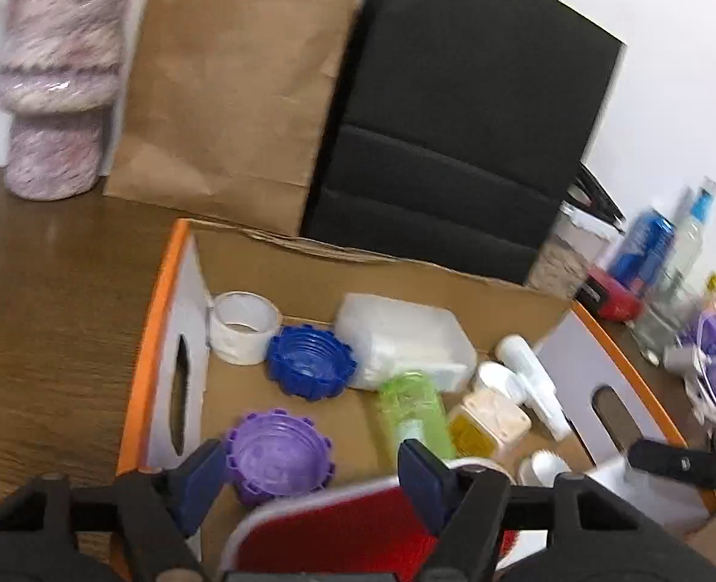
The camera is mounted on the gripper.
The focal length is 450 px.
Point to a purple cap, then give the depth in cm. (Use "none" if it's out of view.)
277,458, 20.1 cm
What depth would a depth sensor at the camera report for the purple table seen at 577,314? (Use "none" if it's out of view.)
none
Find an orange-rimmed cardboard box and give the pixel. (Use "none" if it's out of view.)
159,322
